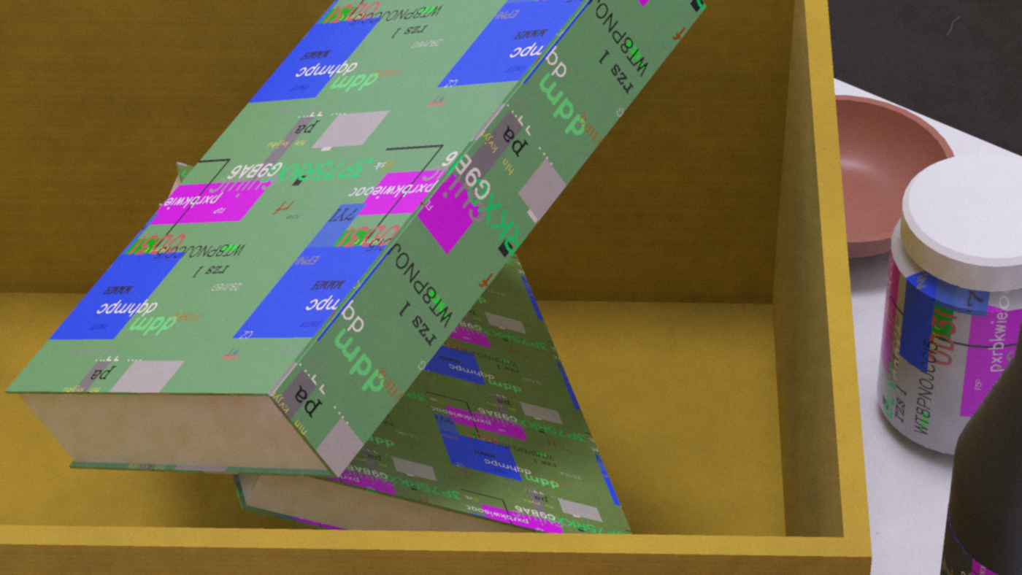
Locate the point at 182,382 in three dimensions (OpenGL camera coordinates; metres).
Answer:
(-0.097, -0.028, -1.216)

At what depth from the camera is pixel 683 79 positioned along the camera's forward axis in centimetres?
143.3

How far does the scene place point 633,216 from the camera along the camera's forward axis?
1.475 m

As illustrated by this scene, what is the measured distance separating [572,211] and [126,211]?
0.522 feet

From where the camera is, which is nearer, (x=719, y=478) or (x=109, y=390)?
(x=109, y=390)

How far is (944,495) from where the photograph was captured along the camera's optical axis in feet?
4.706

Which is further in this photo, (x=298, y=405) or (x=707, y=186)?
(x=707, y=186)

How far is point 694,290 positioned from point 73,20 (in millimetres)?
249

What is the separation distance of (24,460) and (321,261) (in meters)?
0.251

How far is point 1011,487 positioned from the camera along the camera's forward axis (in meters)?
1.226

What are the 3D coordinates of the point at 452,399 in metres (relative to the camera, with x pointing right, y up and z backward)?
(-0.019, -0.036, -1.313)

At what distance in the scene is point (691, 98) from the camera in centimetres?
143.9

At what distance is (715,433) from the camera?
4.762ft

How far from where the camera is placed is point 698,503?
1.425 m

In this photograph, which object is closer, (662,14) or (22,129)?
(662,14)

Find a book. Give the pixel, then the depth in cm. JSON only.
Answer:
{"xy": [340, 232], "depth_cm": 123.1}

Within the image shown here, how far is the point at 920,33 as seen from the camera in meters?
3.023

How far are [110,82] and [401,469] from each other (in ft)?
0.795
